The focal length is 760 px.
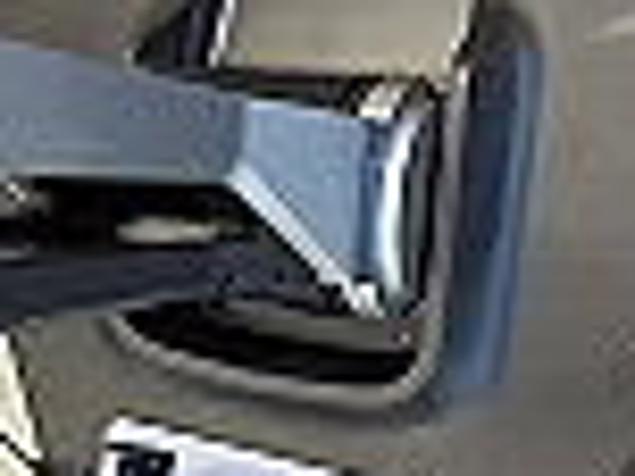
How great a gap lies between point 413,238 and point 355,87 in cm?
8.0

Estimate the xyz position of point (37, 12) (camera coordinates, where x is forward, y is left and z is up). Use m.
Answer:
(0.552, 0.190, 0.156)

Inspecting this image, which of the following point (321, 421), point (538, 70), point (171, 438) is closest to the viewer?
point (538, 70)

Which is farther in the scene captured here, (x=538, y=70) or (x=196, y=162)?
(x=538, y=70)

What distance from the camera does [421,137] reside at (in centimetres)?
35.6

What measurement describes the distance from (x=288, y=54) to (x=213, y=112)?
22.6 cm

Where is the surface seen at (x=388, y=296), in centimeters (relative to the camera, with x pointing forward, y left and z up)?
(35.3, -3.4, -2.7)

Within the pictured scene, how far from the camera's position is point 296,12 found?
49.8 cm

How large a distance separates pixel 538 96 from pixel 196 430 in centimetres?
28.3

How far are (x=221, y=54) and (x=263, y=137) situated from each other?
227 millimetres

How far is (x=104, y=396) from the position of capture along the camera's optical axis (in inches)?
20.13

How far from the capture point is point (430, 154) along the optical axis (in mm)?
364

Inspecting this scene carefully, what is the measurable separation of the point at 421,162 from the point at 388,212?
0.035 metres

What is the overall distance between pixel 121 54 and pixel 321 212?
250mm

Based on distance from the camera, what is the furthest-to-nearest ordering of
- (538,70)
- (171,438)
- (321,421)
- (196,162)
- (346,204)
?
(171,438)
(321,421)
(538,70)
(346,204)
(196,162)

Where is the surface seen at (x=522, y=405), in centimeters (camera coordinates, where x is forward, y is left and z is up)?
(37.4, -10.4, -8.5)

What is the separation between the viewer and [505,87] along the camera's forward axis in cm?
37.5

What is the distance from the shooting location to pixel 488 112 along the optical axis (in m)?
0.374

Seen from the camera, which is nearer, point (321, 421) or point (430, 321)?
point (430, 321)

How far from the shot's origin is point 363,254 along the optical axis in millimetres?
345

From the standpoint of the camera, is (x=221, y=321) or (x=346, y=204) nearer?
(x=346, y=204)

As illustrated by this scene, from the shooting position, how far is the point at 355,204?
34.2 centimetres

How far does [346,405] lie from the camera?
391 millimetres
